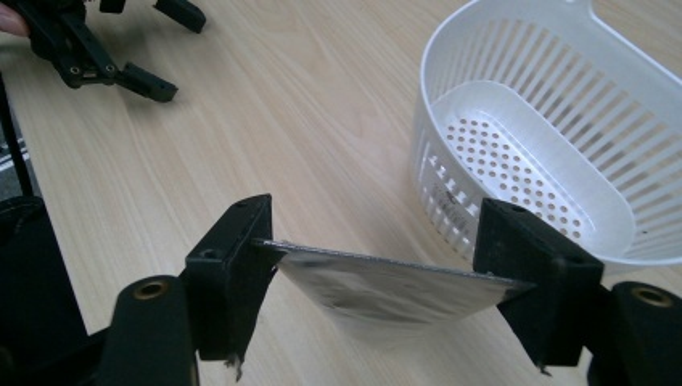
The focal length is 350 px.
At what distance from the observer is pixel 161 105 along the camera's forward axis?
11.97 inches

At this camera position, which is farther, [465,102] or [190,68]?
[190,68]

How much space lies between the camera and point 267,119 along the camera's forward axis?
0.292 meters

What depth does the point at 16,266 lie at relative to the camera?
0.324 metres

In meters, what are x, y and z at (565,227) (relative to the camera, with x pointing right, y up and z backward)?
(0.156, -0.024, -0.240)

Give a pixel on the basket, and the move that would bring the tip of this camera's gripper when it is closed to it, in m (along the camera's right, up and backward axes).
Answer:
(513, 103), offset (0.118, 0.072, -0.143)

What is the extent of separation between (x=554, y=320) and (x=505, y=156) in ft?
0.714

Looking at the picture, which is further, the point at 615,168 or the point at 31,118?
the point at 31,118

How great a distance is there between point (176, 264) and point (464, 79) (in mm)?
245

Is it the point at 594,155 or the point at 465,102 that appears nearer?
the point at 594,155

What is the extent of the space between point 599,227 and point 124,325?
27.3 cm

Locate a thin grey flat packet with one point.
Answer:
(386,291)

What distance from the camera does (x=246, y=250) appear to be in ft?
0.256

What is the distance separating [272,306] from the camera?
0.765 feet

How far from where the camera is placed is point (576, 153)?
0.232 metres

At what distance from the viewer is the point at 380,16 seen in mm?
332

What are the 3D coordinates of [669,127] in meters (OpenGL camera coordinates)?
(0.166, 0.033, -0.176)

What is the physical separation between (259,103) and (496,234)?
25.0cm

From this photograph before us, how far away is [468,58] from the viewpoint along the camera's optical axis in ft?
0.766
